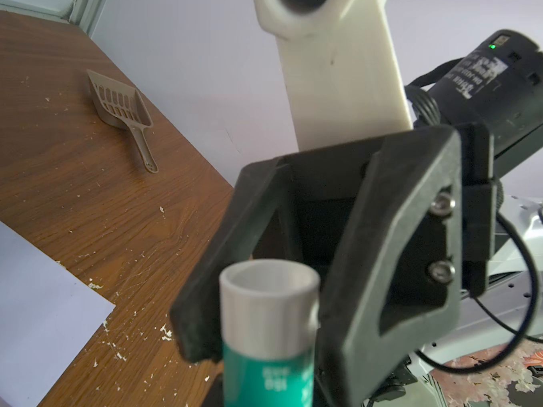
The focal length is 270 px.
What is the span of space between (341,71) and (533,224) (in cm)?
25.0

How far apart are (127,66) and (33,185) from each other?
387 millimetres

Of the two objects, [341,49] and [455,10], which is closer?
[341,49]

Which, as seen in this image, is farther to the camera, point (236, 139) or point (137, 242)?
point (236, 139)

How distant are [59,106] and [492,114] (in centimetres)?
47.8

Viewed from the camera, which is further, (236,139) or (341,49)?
(236,139)

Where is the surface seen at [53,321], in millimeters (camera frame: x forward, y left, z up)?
(225, 193, -97)

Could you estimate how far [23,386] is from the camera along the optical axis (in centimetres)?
18.8

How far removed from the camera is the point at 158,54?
1.856 feet

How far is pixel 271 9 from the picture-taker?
10.6 cm

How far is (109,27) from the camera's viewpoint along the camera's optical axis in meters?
0.562

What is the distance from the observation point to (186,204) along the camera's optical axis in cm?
45.0

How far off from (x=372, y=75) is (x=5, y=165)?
1.180 feet

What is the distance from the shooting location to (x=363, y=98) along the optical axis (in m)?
0.110

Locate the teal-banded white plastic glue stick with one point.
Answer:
(267, 386)

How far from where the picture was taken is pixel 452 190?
0.287 ft

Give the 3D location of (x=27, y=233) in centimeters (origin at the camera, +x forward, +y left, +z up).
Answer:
(25.3, 23.7, -2.7)

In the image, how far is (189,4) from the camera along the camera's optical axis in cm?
53.4
